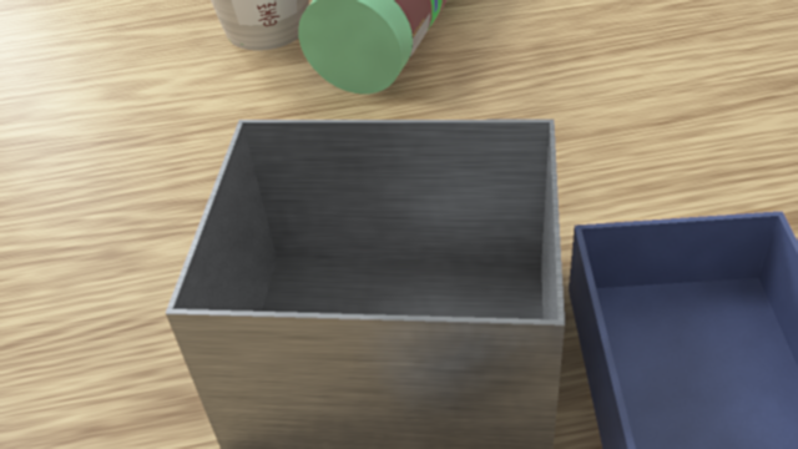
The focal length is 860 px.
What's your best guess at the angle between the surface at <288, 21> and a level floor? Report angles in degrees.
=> 81
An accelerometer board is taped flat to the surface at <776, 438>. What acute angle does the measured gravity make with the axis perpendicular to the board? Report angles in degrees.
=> 0
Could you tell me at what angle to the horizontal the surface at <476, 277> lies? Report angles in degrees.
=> 0
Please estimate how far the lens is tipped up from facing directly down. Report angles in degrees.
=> 46
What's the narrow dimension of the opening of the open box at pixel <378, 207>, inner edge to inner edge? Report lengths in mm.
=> 86
